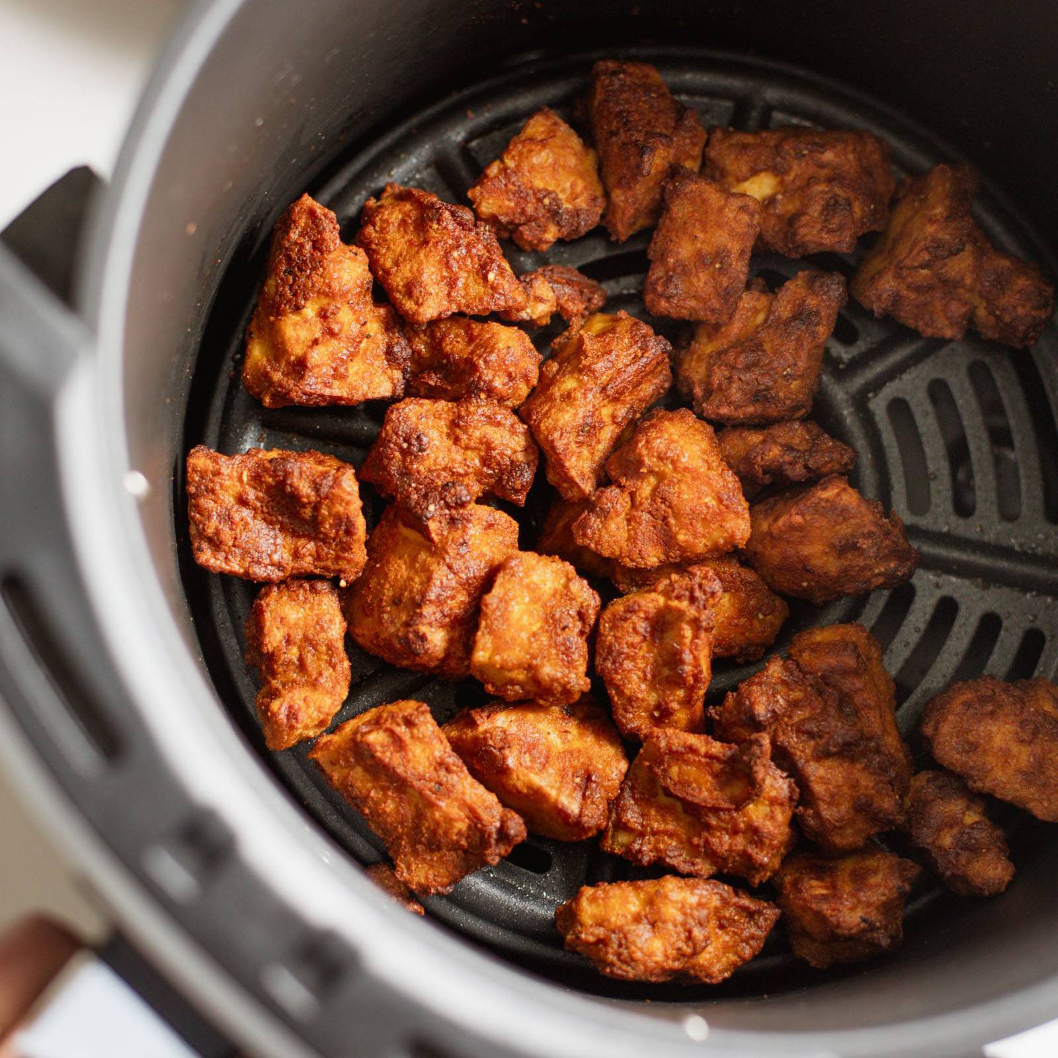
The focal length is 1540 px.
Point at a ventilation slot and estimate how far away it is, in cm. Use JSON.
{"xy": [998, 440], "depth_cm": 33.4}
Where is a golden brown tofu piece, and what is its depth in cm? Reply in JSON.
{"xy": [828, 732], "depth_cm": 29.7}
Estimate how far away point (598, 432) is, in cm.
30.6
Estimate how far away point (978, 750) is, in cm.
29.9
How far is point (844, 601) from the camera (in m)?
0.32
